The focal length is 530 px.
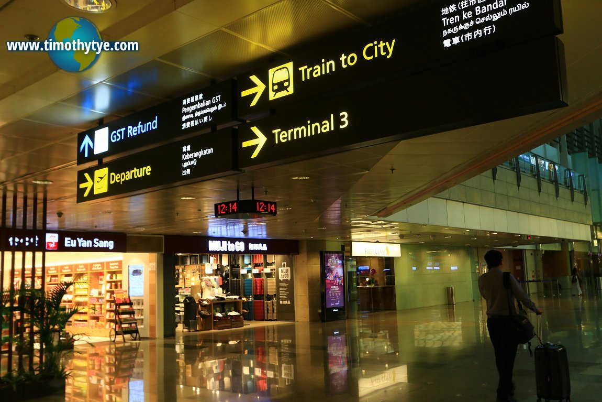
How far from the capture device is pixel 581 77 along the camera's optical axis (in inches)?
194

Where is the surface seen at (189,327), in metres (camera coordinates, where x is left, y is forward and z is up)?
(3.56, 17.02, -4.02)

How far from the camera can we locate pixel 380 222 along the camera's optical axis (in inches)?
574

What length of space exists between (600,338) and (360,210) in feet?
17.6

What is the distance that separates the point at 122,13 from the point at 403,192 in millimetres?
7578

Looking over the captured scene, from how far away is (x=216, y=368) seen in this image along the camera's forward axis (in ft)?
29.5

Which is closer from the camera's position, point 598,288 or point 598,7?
point 598,7

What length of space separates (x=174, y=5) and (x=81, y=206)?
7825 millimetres

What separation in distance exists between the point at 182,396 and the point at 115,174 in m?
3.10

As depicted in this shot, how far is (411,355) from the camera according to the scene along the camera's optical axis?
30.7ft

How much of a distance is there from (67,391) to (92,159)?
3947 millimetres

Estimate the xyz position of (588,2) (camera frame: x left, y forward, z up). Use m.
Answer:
(-1.95, 3.63, 1.34)

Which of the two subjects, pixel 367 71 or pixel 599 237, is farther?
pixel 599 237

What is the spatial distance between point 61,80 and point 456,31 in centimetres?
322

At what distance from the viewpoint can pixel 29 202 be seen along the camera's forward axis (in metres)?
10.2

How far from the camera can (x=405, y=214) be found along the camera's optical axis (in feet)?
47.4

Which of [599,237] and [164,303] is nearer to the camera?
[164,303]

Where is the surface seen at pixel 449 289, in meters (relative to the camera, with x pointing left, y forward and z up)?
(-7.14, 25.69, -4.26)

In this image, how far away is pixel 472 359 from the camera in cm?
855

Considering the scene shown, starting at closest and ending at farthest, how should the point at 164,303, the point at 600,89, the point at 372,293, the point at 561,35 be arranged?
the point at 561,35, the point at 600,89, the point at 164,303, the point at 372,293

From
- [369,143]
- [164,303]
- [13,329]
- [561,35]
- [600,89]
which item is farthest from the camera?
[164,303]

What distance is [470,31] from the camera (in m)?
3.10

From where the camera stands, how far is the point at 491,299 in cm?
574
